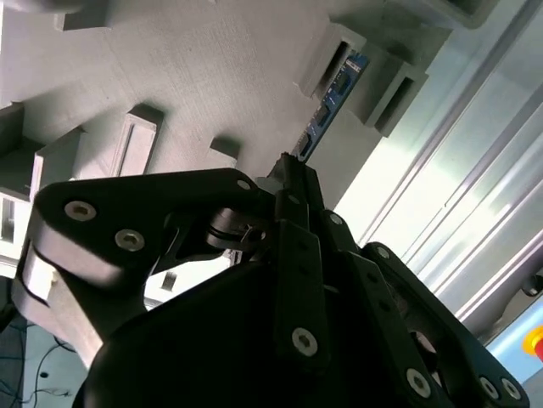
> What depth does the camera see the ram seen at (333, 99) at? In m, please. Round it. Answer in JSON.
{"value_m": 0.16}
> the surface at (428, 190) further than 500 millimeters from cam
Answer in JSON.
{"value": false}
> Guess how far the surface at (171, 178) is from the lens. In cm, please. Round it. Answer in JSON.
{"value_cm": 10}
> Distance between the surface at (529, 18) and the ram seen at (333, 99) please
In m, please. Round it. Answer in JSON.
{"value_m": 0.12}
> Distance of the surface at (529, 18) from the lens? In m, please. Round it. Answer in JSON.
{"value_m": 0.17}
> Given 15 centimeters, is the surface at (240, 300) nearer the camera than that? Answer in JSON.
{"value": true}
